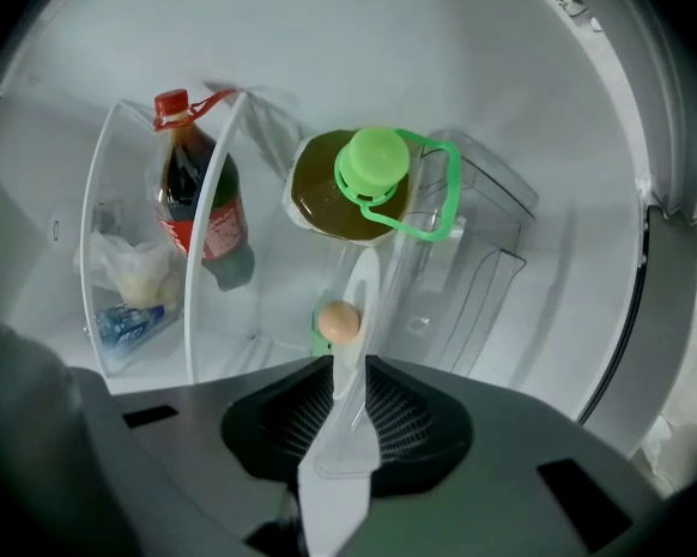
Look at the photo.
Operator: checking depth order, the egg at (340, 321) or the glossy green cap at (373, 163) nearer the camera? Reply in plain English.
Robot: The glossy green cap is nearer the lens.
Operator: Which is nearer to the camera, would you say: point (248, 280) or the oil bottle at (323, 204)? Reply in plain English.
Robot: The oil bottle at (323, 204), I think.
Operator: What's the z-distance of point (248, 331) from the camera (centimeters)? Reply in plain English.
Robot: Depth: 43.0 cm.
